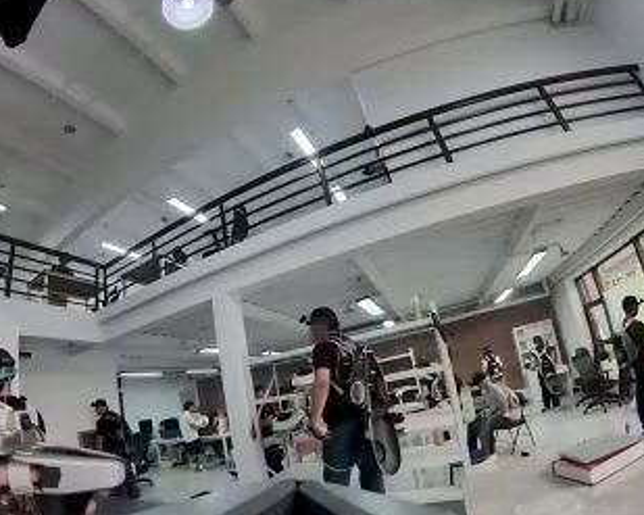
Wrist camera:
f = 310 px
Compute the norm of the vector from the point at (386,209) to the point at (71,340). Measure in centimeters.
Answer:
456.0
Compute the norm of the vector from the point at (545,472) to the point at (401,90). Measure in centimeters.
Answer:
395.9
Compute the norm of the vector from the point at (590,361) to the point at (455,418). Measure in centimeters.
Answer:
405.6
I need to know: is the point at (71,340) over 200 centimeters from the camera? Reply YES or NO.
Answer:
YES.
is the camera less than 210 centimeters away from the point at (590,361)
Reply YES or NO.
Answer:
NO.
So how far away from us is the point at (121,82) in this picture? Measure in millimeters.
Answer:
4333
